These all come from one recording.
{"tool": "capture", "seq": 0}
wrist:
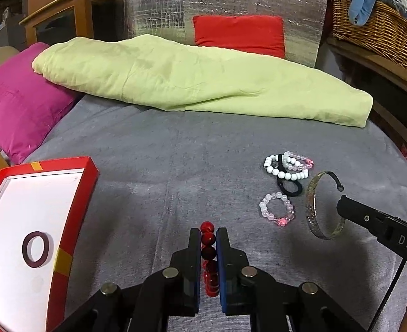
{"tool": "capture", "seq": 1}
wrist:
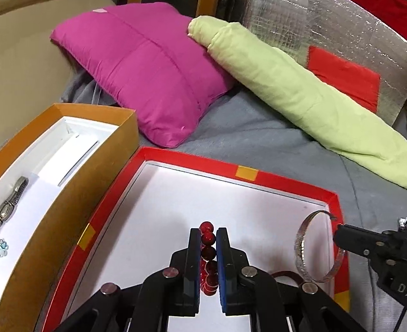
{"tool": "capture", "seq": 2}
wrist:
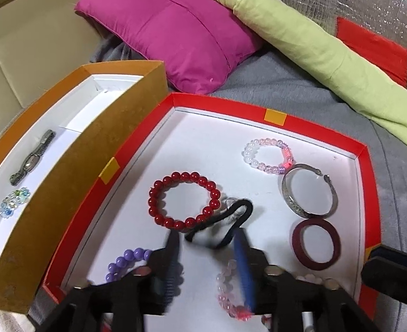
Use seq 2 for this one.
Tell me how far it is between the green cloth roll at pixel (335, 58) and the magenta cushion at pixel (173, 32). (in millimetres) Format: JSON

{"result_mm": 309}

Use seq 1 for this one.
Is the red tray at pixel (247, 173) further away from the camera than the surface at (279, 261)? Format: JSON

{"result": true}

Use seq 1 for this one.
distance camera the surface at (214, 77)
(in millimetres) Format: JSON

{"result_mm": 380}

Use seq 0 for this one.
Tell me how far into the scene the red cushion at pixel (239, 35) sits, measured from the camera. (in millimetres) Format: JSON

{"result_mm": 729}

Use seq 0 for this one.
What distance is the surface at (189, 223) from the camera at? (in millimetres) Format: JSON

{"result_mm": 217}

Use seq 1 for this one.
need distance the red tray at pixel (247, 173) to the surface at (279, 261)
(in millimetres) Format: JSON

{"result_mm": 109}

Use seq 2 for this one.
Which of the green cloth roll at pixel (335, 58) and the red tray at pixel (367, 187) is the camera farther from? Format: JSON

{"result": "green cloth roll"}

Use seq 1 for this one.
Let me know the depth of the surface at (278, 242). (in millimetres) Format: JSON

{"result_mm": 194}

